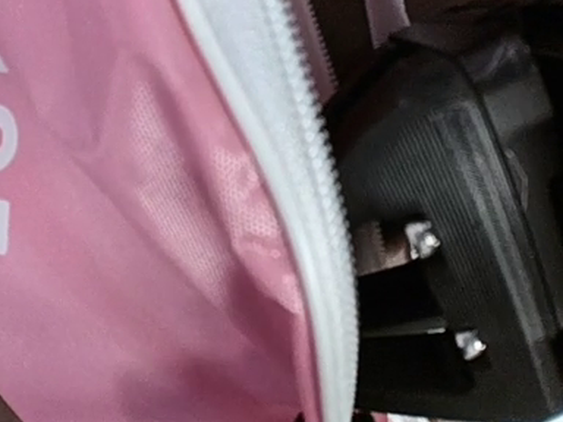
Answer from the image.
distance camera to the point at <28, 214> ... 4 in
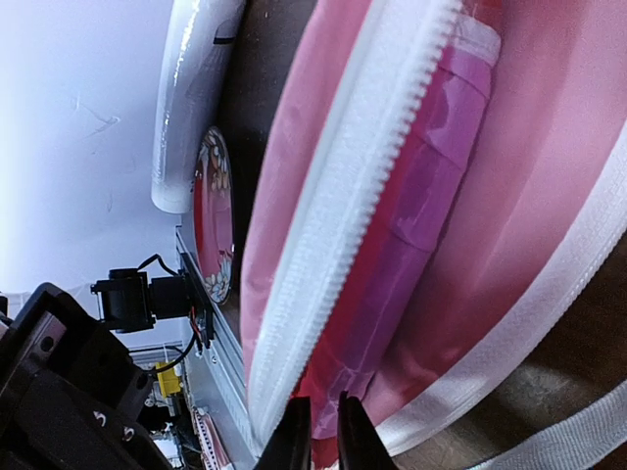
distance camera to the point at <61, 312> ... 4 in
